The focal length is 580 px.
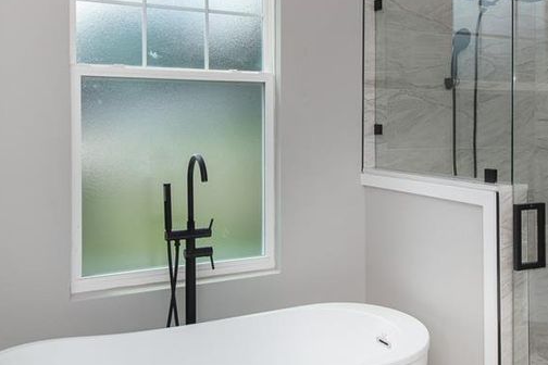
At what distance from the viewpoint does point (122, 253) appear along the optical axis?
8.53 feet

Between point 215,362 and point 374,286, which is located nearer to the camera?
point 215,362

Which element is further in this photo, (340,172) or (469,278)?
(340,172)

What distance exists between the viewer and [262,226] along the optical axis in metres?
2.84

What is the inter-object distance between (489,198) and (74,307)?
1698 mm

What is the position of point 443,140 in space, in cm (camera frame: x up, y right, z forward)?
(18, 73, 244)

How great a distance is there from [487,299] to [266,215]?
1.11m

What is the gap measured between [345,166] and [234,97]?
65 cm

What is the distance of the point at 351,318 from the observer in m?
2.47

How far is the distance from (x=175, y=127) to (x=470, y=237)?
135cm

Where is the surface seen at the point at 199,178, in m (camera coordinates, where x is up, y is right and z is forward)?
(0.02, -0.33, 2.68)

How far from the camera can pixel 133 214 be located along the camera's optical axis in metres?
2.61

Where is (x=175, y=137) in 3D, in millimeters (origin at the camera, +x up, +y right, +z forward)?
(205, -433, 2633)

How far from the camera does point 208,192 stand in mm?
2725

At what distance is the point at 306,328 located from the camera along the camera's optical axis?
2.53 metres

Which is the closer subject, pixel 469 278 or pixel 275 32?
pixel 469 278

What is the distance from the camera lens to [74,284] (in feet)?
8.23

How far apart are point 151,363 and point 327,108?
137cm

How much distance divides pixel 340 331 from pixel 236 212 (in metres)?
0.73

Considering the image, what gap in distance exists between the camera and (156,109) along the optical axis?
259 cm

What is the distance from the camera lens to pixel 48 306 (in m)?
2.43
